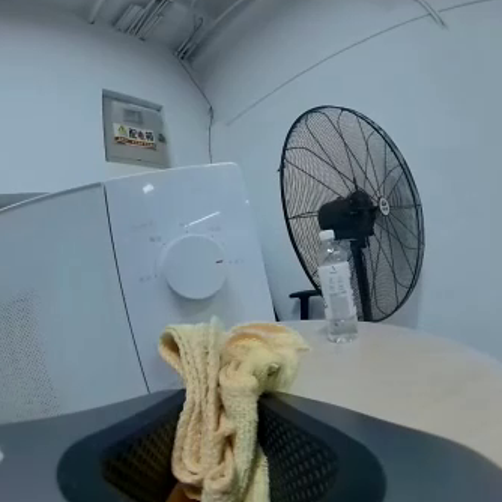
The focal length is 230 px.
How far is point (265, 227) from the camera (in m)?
1.518
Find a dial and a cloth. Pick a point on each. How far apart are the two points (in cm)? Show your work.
Dial: pixel (193, 268), depth ~ 12.8 cm
Cloth: pixel (223, 415), depth ~ 8.2 cm
Offset in the image plane ~ 6.3 cm
Depth offset = 12.8 - 8.2 = 4.6 cm
Total distance = sqrt(offset in the image plane**2 + depth offset**2) = sqrt(6.3**2 + 4.6**2) = 7.8 cm
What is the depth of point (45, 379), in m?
0.120
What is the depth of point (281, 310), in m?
1.528
